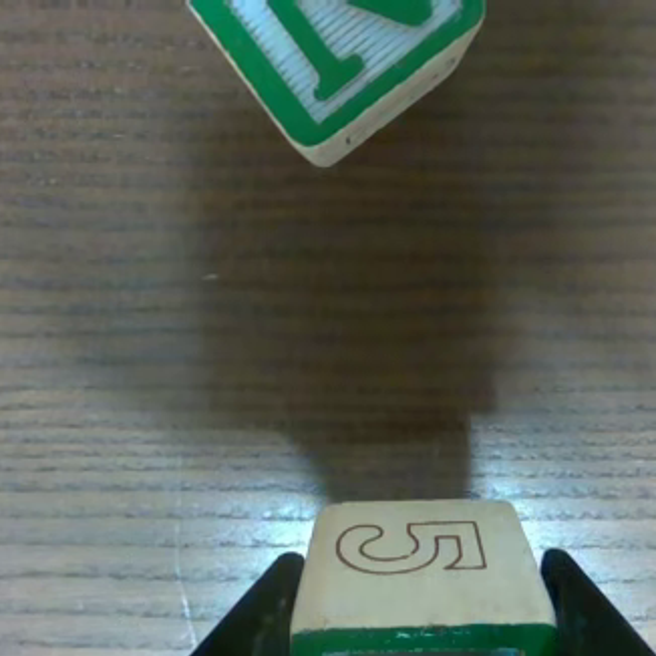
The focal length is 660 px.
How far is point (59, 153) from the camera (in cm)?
10.7
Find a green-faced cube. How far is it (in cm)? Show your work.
Pixel: (421, 624)
Edge pixels: (294, 612), (552, 612)
Size in pixels = 552 - 294 = 258 px
Actual size ≈ 2.9 cm
Depth = focal length * actual size / size in pixels = 660 * 2.9 / 258 = 7.4 cm
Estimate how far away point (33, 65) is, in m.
0.10
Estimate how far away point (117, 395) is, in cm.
11.6
